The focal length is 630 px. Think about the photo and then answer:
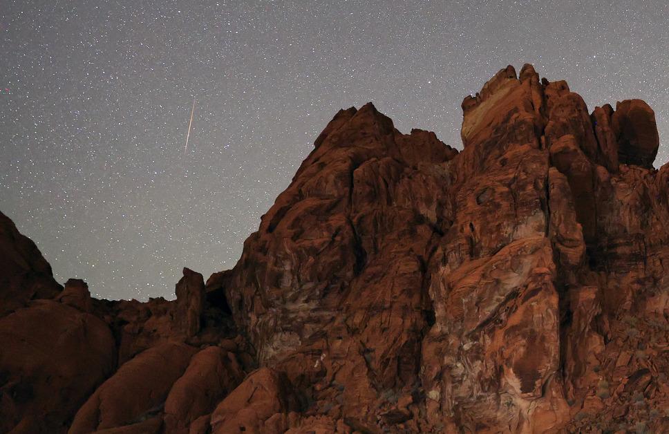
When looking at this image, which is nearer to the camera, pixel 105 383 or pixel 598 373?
pixel 598 373

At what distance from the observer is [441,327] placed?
39688mm

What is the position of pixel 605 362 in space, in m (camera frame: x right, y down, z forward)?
(15.49, 8.33, 35.94)

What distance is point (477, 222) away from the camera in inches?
1599

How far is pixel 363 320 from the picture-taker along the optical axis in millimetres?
42875

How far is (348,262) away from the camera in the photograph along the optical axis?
150ft

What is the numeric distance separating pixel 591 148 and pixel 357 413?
25.4m

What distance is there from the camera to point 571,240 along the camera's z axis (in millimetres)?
38281

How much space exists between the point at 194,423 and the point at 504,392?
19.0 m

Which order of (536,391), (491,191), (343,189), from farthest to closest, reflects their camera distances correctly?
(343,189) → (491,191) → (536,391)

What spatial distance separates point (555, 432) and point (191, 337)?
2708cm

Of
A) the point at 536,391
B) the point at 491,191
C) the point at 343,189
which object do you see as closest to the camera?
the point at 536,391

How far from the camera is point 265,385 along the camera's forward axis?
3953 cm

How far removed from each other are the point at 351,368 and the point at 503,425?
1066 centimetres

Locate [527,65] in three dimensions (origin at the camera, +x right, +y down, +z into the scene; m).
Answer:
(16.68, -13.04, 54.19)

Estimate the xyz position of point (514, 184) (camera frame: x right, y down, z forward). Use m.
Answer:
(11.64, -2.12, 40.59)

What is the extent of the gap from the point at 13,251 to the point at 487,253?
35727mm

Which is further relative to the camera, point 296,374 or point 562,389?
point 296,374

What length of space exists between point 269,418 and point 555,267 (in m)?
18.8

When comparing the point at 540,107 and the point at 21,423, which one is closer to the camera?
the point at 21,423

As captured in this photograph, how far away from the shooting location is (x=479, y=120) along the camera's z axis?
174ft

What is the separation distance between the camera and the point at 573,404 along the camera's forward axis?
3456 centimetres

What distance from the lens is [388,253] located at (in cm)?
4591
